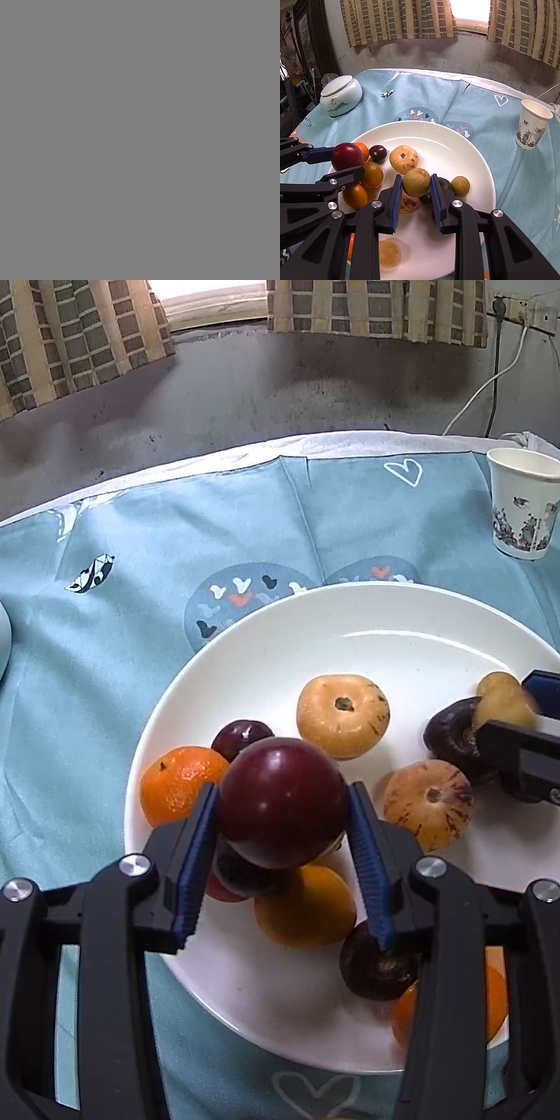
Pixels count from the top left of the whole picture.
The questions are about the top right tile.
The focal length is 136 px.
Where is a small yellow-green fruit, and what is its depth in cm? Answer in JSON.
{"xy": [416, 184], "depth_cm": 10.6}
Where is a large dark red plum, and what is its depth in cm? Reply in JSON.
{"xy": [346, 154], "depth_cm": 13.5}
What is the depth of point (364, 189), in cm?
17.5
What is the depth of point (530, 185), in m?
0.163
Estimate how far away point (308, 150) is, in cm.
11.6
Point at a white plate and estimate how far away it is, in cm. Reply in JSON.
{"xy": [474, 150], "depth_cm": 19.0}
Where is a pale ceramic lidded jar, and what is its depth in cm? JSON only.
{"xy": [341, 99], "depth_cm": 30.5}
